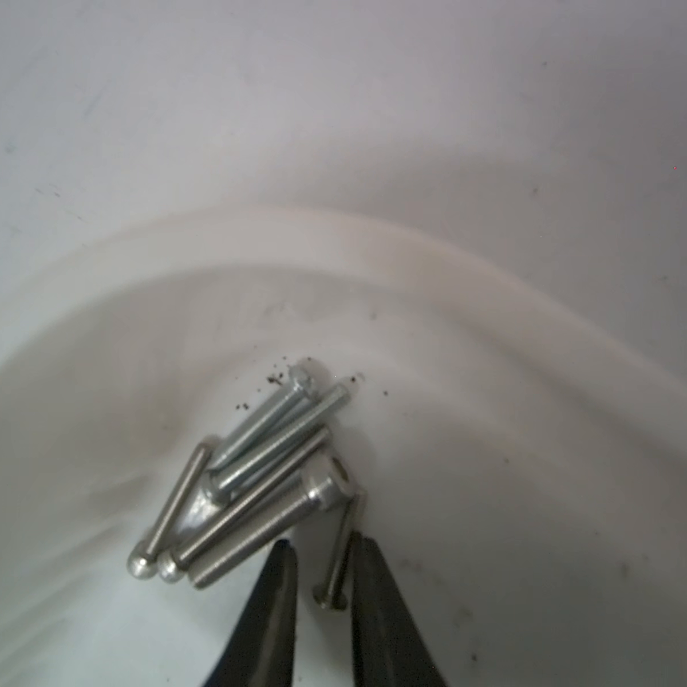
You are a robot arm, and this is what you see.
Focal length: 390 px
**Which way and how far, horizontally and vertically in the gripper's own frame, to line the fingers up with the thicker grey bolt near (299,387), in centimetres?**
0.4 cm to the left, 3.5 cm up.

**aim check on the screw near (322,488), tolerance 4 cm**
Yep

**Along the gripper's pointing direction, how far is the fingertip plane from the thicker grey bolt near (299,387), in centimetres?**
Roughly 2.0 cm.

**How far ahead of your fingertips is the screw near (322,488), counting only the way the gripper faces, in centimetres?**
Approx. 0.7 cm.

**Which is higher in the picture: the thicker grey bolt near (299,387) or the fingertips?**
The thicker grey bolt near (299,387).

